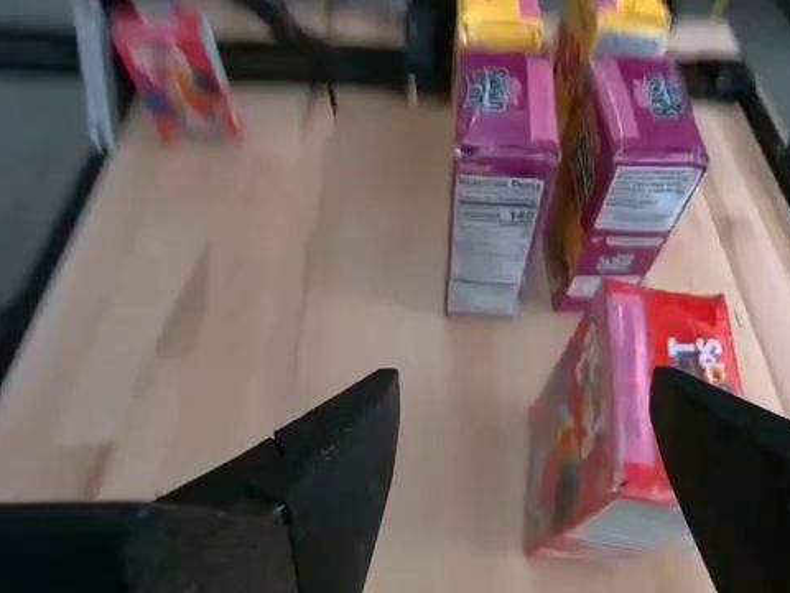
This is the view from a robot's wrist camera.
**Tapping the red cereal box at <162, 33> on its left edge sends it which way, away from the centre or toward the centre of the image?
(1) away from the centre (2) toward the centre**
(2)

**Would turning the camera right swing it away from or toward the red cereal box at <162, 33>?
(1) toward (2) away from**
(2)

